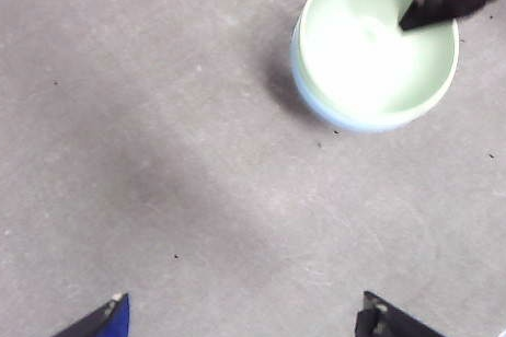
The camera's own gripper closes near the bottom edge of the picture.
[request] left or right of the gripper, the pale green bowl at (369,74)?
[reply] right
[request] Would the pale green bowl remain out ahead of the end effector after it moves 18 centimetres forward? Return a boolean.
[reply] true
